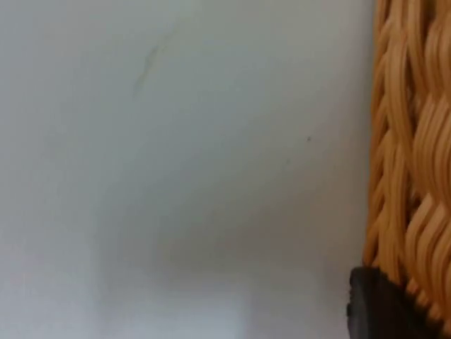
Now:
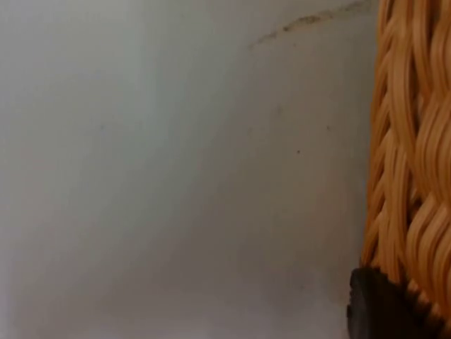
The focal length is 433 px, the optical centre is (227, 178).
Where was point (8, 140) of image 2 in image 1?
out of view
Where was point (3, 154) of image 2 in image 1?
out of view
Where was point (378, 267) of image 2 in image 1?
on the gripper
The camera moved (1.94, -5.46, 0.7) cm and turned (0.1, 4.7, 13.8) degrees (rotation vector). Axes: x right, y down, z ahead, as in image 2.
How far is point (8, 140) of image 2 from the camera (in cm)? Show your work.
Match in image 1: out of view, so can't triangulate
Depth by eye: about 9.9 cm
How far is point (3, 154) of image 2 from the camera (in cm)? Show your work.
Match in image 1: out of view, so can't triangulate
Depth by eye: about 9.8 cm
